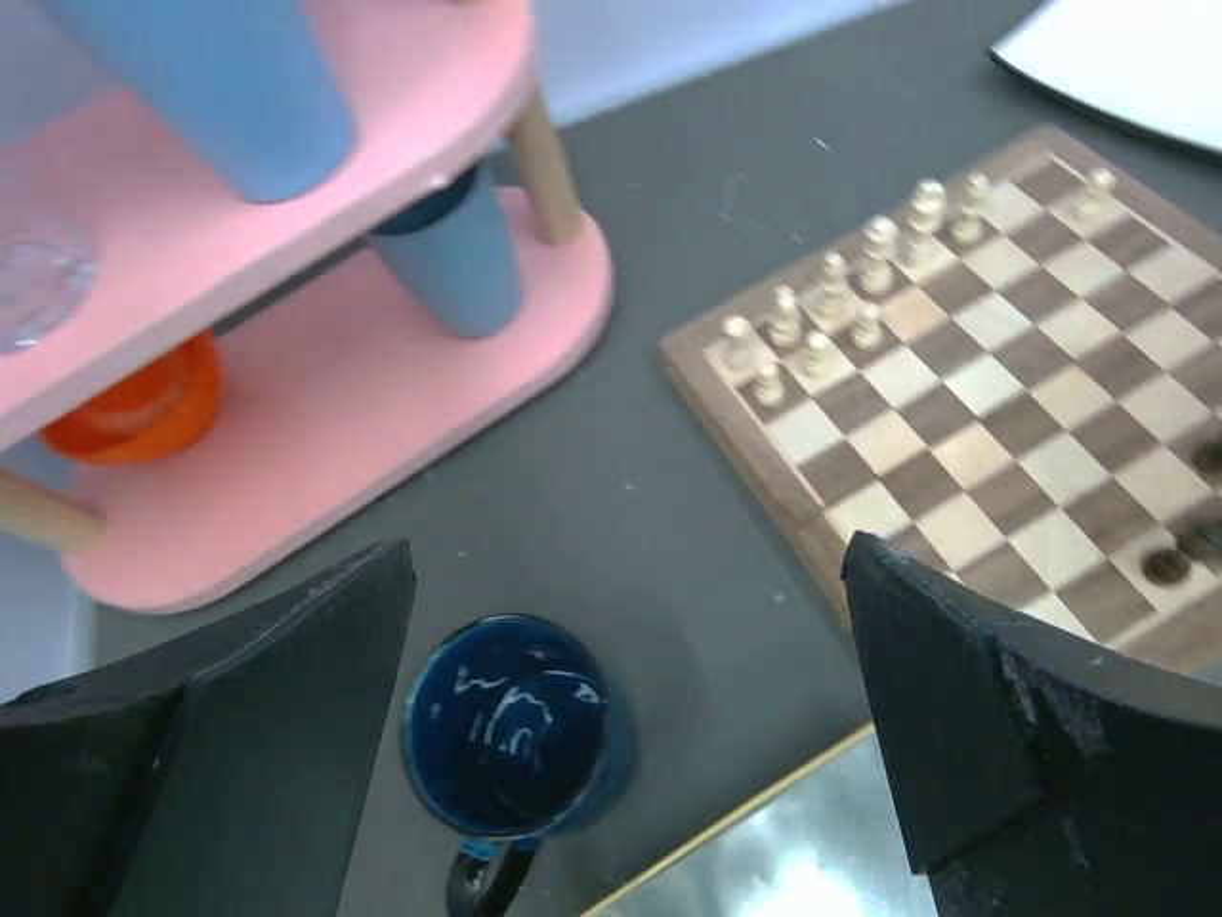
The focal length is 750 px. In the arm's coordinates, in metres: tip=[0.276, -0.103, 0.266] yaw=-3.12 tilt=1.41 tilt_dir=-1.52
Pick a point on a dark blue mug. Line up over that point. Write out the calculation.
Dark blue mug: pixel (520, 736)
Where the gripper would land: (727, 759)
Offset right in the image: about -0.101 m
Offset up in the image: about 0.011 m
Image right, in the arm's axes = (cos(yaw), sin(yaw)) = (cos(-3.12), sin(-3.12)) = (-1.000, -0.022)
Image up, in the arm's axes = (-sin(yaw), cos(yaw)) = (0.022, -1.000)
Move = offset right * image right + offset up * image up = -0.101 * (-1.000, -0.022) + 0.011 * (0.022, -1.000) = (0.101, -0.009) m
Goal = tip + move = (0.276, -0.103) + (0.101, -0.009) = (0.377, -0.112) m
Distance to move = sqrt(0.101^2 + (-0.009)^2) = 0.101 m
Already lined up (within 0.02 m)? 0.101 >= 0.02, so no
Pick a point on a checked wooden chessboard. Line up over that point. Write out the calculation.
Checked wooden chessboard: pixel (1012, 434)
Where the gripper would land: (727, 759)
Offset right in the image: about 0.156 m
Offset up in the image: about 0.146 m
Image right, in the arm's axes = (cos(yaw), sin(yaw)) = (cos(-3.12), sin(-3.12)) = (-1.000, -0.022)
Image up, in the arm's axes = (-sin(yaw), cos(yaw)) = (0.022, -1.000)
Move = offset right * image right + offset up * image up = 0.156 * (-1.000, -0.022) + 0.146 * (0.022, -1.000) = (-0.153, -0.149) m
Goal = tip + move = (0.276, -0.103) + (-0.153, -0.149) = (0.123, -0.252) m
Distance to move = sqrt((-0.153)^2 + (-0.149)^2) = 0.214 m
Already lined up (within 0.02 m)? 0.214 >= 0.02, so no
